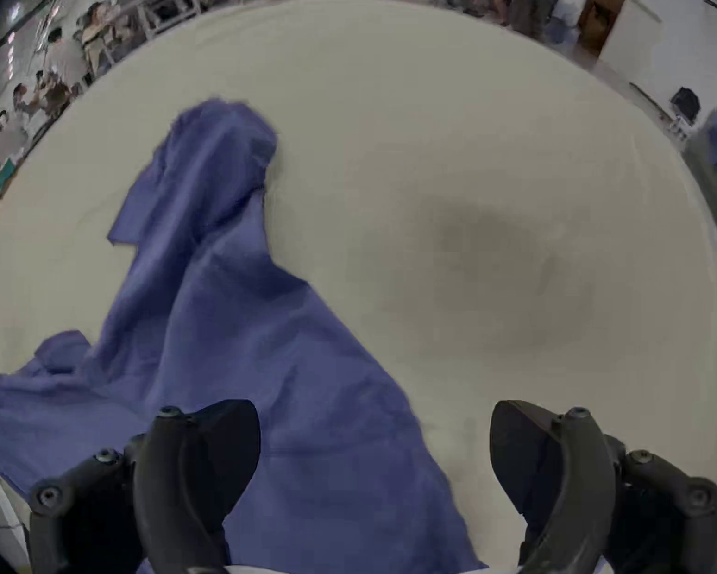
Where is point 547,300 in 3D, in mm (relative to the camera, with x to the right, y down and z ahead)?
(118, 9, 137)

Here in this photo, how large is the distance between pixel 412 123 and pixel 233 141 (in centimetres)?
15.6

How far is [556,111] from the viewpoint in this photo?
0.224 metres

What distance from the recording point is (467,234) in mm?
154

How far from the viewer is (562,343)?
127 mm

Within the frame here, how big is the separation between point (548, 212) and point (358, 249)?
15.1 cm

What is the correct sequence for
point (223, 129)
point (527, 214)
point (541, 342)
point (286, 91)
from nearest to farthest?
point (541, 342)
point (527, 214)
point (223, 129)
point (286, 91)

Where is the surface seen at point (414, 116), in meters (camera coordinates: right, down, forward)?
(0.048, -0.153, 0.200)

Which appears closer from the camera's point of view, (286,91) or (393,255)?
(393,255)

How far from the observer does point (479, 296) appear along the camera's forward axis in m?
0.139

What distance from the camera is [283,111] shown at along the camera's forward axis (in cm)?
20.5

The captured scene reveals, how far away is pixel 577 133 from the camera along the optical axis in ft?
0.693

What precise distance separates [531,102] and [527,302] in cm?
27.9

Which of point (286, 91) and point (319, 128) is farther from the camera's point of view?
point (286, 91)

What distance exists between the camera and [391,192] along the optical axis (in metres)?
0.166

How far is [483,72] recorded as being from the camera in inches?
9.67

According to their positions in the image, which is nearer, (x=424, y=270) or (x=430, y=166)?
(x=424, y=270)

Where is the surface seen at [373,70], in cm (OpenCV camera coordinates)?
(1.4, -25.2, 23.8)

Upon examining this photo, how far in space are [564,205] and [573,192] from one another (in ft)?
0.085

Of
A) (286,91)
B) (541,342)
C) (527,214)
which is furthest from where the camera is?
(286,91)

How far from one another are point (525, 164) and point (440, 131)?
0.080 metres

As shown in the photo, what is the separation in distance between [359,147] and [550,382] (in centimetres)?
20.8

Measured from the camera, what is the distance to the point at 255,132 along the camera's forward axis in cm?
19.1
